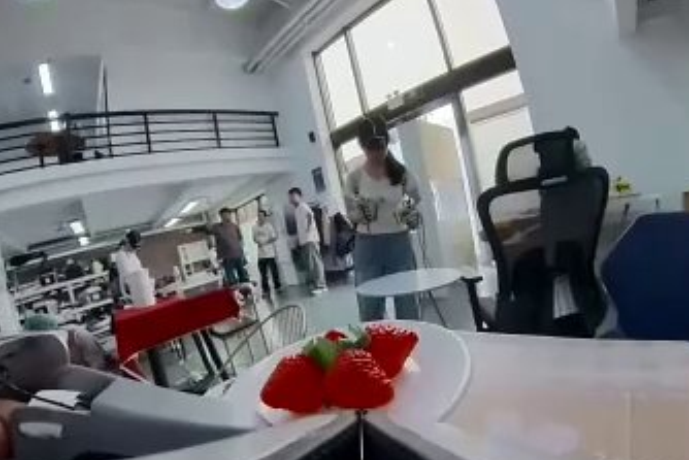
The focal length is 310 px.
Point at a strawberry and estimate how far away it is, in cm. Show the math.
Pixel: (357, 384)
Opposite edges: (325, 397), (380, 370)
Apparent size = √((380 - 325)² + (397 - 370)²) = 61 px
Real size ≈ 2.9 cm
Depth = focal length × real size / apparent size = 310 × 2.9 / 61 = 14.7 cm
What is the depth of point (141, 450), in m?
0.086
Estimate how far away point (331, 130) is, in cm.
543.4
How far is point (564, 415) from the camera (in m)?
0.367
